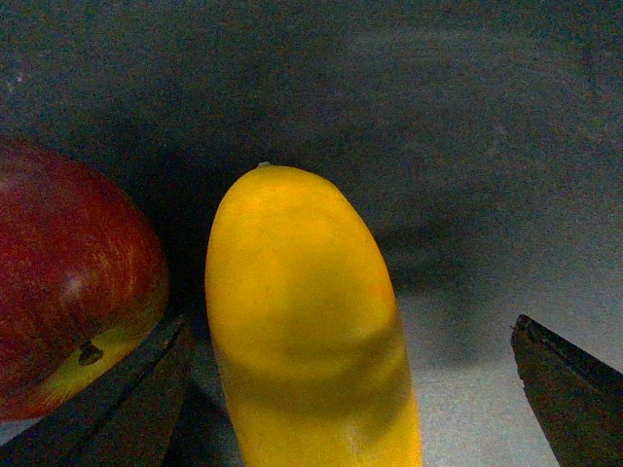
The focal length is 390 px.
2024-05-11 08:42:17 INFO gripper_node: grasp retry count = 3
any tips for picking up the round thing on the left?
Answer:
grip it gently around its sides so it doesn't get bruised or roll away.
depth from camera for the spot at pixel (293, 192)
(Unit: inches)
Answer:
4.4 in
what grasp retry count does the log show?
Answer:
the log shows a grasp retry count of 3.
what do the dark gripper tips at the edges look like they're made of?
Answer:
they look like they're made of black plastic or rubber with a ridged surface.
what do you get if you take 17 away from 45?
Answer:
28
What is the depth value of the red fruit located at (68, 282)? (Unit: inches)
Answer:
3.7 in
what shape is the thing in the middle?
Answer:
long and rounded at the end
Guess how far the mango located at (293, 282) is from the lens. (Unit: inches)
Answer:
3.8 in
